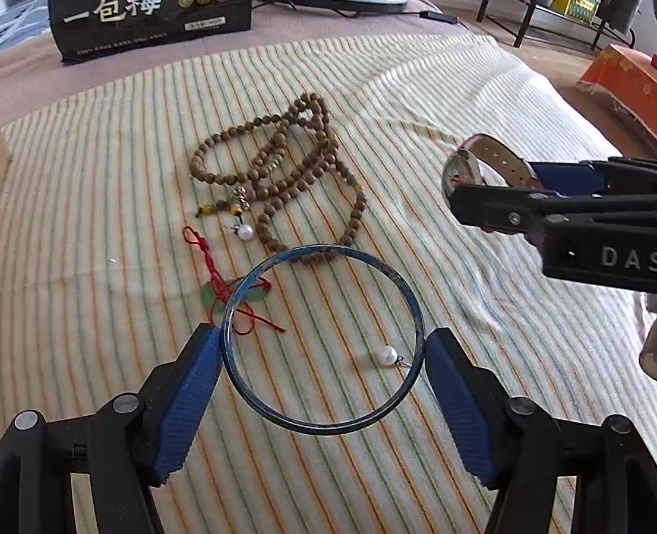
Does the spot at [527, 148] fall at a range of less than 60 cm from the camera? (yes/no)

Yes.

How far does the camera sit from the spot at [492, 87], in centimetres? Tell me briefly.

The depth of the spot at [492, 87] is 33.2 cm.

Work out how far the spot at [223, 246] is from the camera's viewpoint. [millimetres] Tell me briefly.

The spot at [223, 246] has a depth from the camera of 186 mm.

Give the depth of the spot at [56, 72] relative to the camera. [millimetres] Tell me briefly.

From where the picture was taken, the spot at [56, 72] is about 276 mm away.

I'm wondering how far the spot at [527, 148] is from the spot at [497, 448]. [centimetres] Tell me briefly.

Straight-line distance, the spot at [497, 448] to the spot at [527, 148]: 29.4 cm.

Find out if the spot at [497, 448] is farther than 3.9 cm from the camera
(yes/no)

Yes.

